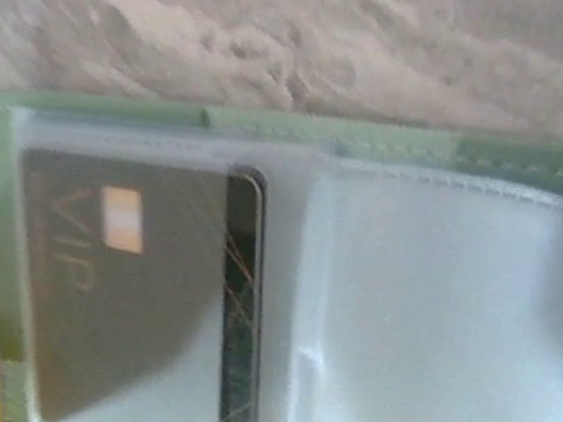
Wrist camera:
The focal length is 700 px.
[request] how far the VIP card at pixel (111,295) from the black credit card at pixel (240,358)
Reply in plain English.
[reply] Roughly 29 millimeters.
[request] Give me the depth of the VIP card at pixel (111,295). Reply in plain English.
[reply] About 129 millimeters from the camera.
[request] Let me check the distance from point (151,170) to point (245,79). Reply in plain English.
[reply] Approximately 22 millimeters.
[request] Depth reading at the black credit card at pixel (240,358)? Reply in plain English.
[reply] Roughly 117 millimeters.
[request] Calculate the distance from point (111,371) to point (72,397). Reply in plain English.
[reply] About 15 millimeters apart.
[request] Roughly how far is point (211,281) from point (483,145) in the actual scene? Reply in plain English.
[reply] They're about 48 millimeters apart.
